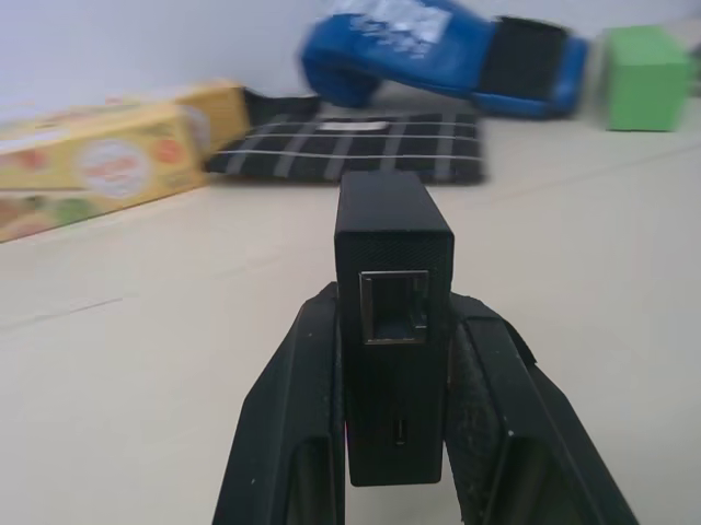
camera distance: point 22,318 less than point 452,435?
No.
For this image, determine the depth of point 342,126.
About 0.361 m.
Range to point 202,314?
About 0.214 m.
